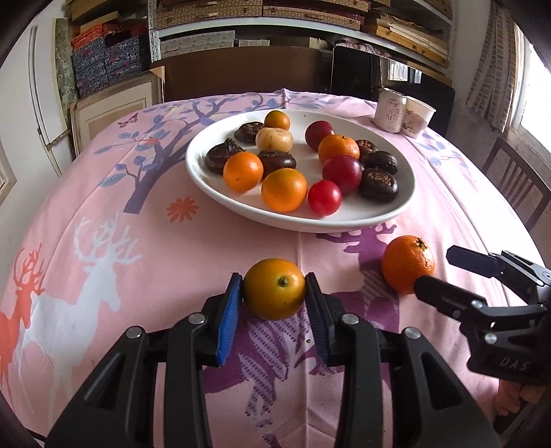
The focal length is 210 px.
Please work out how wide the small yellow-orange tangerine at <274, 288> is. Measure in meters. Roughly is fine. Roughly 0.03 m
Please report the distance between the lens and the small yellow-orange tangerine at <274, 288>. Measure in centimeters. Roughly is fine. Roughly 10 cm
